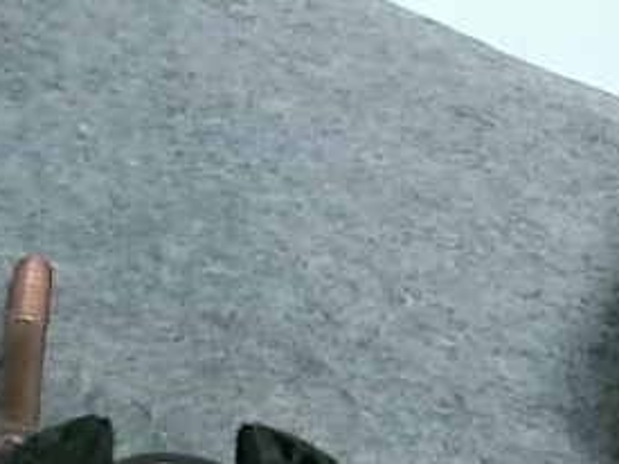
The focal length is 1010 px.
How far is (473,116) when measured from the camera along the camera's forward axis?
391mm

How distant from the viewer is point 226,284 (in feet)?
0.93

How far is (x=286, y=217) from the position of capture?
0.31m

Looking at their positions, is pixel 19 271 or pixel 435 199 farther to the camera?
pixel 435 199

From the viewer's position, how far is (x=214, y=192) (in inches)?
12.42

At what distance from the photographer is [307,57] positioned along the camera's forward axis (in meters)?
0.40

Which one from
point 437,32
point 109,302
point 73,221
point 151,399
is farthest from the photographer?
point 437,32

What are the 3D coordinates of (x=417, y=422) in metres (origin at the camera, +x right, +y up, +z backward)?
(0.028, -0.049, -0.263)

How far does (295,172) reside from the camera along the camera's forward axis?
33.4cm

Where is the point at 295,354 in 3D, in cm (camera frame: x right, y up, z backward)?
(-0.4, -3.3, -27.0)

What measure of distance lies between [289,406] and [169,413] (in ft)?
0.10

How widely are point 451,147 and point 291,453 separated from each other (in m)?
0.26

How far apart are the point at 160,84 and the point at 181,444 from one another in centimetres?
15.7

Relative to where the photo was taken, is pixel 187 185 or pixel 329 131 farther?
pixel 329 131

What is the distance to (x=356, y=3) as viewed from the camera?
44.2 centimetres

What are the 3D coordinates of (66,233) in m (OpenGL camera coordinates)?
(-0.069, 0.000, -0.282)

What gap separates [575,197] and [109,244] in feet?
0.56

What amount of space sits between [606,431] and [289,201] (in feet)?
0.38

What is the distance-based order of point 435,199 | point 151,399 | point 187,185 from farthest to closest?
point 435,199
point 187,185
point 151,399

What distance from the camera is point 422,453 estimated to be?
0.26m

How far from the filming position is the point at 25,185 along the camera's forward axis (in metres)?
0.29

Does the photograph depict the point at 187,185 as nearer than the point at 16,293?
No
